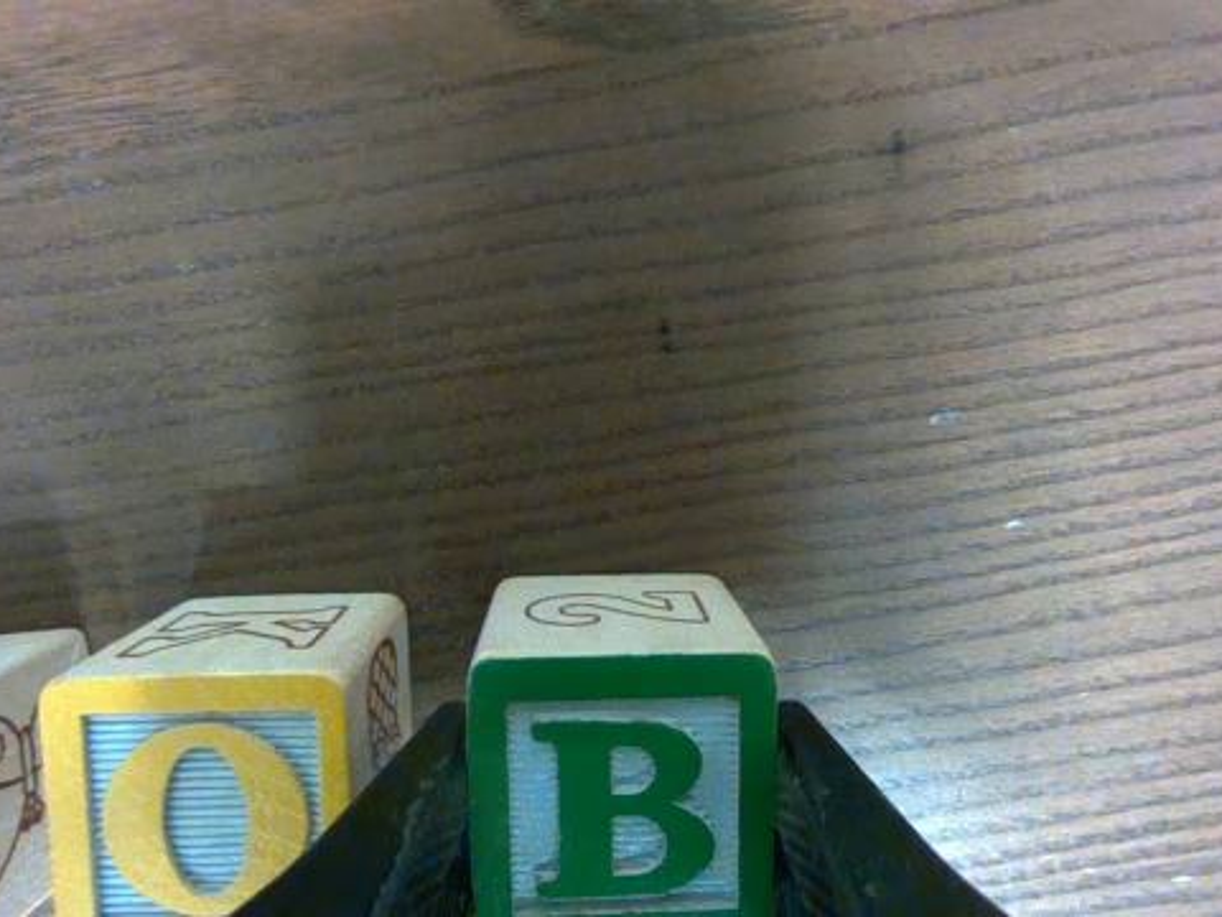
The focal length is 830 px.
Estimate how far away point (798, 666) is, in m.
0.11
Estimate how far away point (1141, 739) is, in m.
0.12
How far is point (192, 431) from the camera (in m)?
0.11
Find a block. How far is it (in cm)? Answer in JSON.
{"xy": [619, 689], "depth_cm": 7.7}
